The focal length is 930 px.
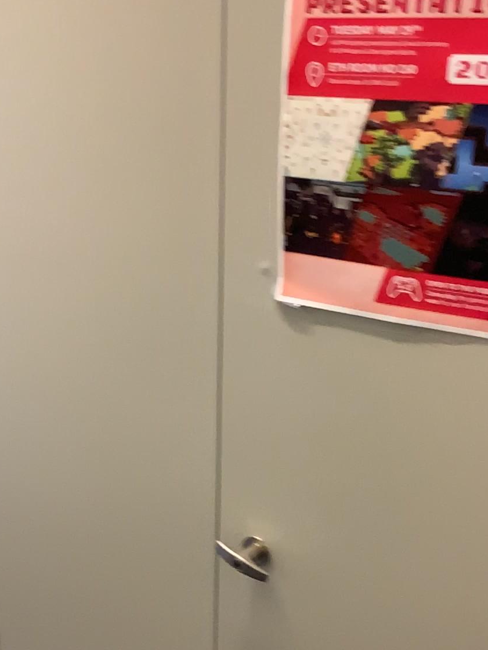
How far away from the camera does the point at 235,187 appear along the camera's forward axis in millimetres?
1100

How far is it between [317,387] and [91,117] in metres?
0.45

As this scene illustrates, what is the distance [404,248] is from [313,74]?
21 cm

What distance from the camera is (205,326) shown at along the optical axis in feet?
3.84

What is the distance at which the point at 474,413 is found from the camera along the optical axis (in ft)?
3.23

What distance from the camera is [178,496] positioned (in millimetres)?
1261

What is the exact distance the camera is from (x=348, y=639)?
3.76 feet

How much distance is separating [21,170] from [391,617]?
0.77m

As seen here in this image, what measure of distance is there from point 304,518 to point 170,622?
1.05 ft

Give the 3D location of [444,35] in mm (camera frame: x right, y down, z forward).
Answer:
(193, -277, 917)

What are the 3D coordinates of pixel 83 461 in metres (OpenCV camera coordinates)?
(-0.24, 0.20, 1.36)

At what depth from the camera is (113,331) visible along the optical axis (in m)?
1.26

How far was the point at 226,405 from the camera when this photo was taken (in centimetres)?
118

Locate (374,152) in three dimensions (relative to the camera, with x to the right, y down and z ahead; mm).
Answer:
(136, -178, 981)

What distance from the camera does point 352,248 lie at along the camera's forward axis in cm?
102

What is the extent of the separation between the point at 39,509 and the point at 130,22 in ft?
2.42

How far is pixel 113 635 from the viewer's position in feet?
4.61
